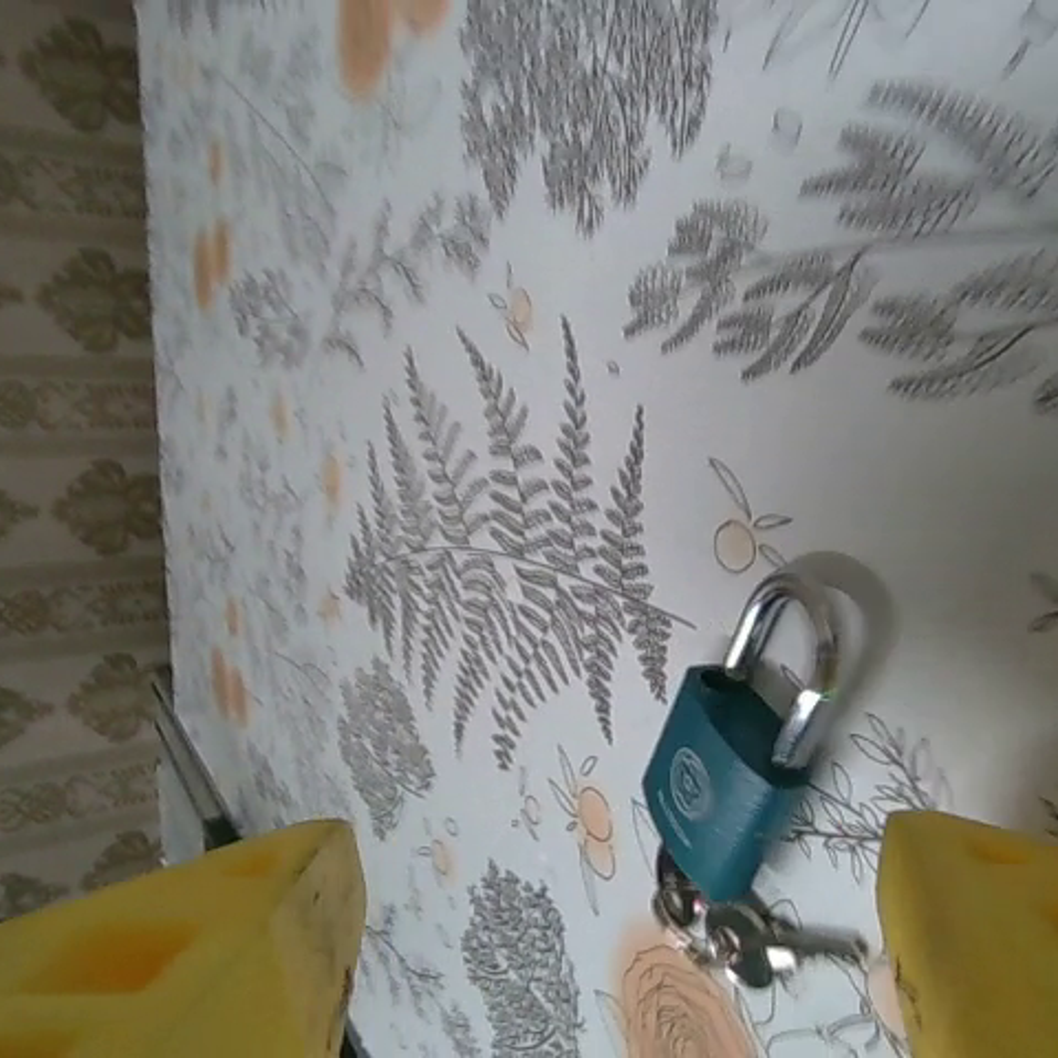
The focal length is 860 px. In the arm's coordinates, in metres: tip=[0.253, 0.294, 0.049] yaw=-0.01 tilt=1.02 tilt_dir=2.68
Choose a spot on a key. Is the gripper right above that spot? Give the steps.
Key: at (732, 937)
Going straight down, the gripper lands at: (846, 783)
Gap right in the image ≈ -0.021 m
Gap up in the image ≈ -0.029 m
Image right, in the arm's axes = (cos(yaw), sin(yaw)) = (cos(-0.01), sin(-0.01)) = (1.000, -0.010)
Image up, in the arm's axes = (-sin(yaw), cos(yaw)) = (0.010, 1.000)
Move = gap right · image right + gap up · image up = -0.021 · (1.000, -0.010) + (-0.029) · (0.010, 1.000) = (-0.021, -0.029) m
New position = tip + move = (0.253, 0.294) + (-0.021, -0.029) = (0.232, 0.265) m
Length of the move = √((-0.021)² + (-0.029)²) = 0.036 m
Lined up (within 0.02 m)? 0.036 ≥ 0.02, so no
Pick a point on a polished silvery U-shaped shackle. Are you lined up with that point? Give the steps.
Polished silvery U-shaped shackle: at (792, 651)
Going straight down, the gripper lands at: (846, 783)
Gap right in the image ≈ -0.009 m
Gap up in the image ≈ 0.017 m
Image right, in the arm's axes = (cos(yaw), sin(yaw)) = (cos(-0.01), sin(-0.01)) = (1.000, -0.010)
Image up, in the arm's axes = (-sin(yaw), cos(yaw)) = (0.010, 1.000)
Move = gap right · image right + gap up · image up = -0.009 · (1.000, -0.010) + 0.017 · (0.010, 1.000) = (-0.009, 0.017) m
New position = tip + move = (0.253, 0.294) + (-0.009, 0.017) = (0.244, 0.311) m
Length of the move = √((-0.009)² + 0.017²) = 0.019 m
Lined up (within 0.02 m)? 0.019 < 0.02, so yes
